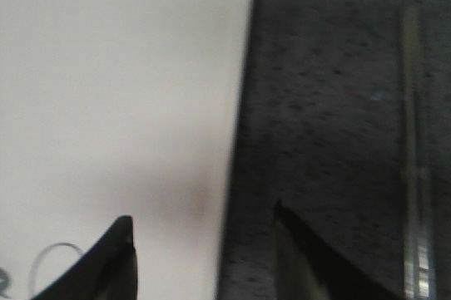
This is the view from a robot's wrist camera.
Would you say the white plate @ x=114, y=39 is left or right of the gripper? Answer: Left
If we only count the gripper's forward direction, how far is the white plate @ x=114, y=39 from the fingertips? Answer: About 0.100 meters
Should the arm shift up or down, in the image from its camera, to be aimed at the white plate @ x=114, y=39? Answer: Up
